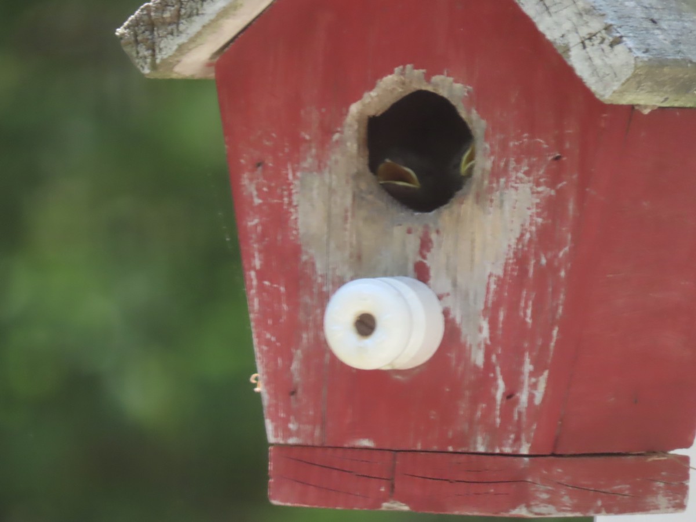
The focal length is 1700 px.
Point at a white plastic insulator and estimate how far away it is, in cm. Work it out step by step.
Location: (392, 323)
Opposite edges: (323, 326), (443, 321)
Apparent size = sqrt((443 - 323)^2 + (326 - 321)^2) = 120 px
True size ≈ 4.5 cm
Depth = focal length * true size / apparent size = 1700 * 4.5 / 120 = 63.8 cm
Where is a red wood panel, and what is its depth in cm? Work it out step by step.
Location: (478, 481)
Opposite edges: (272, 477), (687, 488)
Apparent size = sqrt((687 - 272)^2 + (488 - 477)^2) = 415 px
True size ≈ 16.3 cm
Depth = focal length * true size / apparent size = 1700 * 16.3 / 415 = 66.8 cm
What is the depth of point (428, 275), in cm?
66.1
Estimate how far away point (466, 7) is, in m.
0.635
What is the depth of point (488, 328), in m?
0.653
